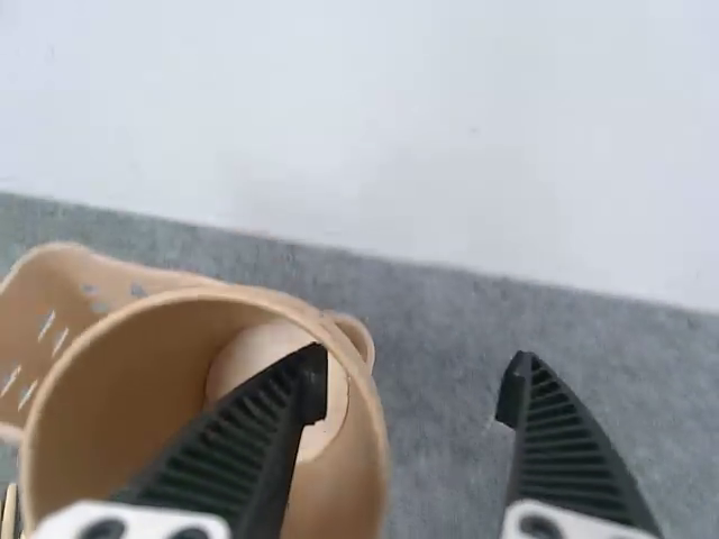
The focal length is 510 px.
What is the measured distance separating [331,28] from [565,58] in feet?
0.401

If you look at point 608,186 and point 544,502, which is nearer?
point 544,502

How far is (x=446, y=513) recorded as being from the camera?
0.320 metres

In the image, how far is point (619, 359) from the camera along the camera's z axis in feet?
1.266

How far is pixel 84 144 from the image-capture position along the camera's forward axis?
35.4 centimetres

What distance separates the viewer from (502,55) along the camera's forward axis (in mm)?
268

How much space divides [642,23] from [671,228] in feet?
0.528

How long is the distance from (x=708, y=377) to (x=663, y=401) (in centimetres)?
4.7

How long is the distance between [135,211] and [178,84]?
5.59 inches

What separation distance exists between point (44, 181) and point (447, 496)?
373 millimetres

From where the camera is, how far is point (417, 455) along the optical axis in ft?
1.105

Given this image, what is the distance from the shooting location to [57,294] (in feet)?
0.713

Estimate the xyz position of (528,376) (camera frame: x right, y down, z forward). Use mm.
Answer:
(40, 26, 116)

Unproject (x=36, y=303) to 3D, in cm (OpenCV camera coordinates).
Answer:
(-13.0, 1.6, 20.9)

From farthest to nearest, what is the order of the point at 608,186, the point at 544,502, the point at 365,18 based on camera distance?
the point at 608,186
the point at 365,18
the point at 544,502

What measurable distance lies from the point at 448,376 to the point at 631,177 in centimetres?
17.9

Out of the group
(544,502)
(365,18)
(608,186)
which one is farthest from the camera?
(608,186)

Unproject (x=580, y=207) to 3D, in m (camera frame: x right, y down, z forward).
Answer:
(0.156, -0.040, 0.353)

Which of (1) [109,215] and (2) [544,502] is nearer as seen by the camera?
(2) [544,502]

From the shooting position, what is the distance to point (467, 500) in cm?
32.5

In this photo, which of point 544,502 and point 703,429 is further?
point 703,429

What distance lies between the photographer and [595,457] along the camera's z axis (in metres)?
0.090

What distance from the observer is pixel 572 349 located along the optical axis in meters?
0.386
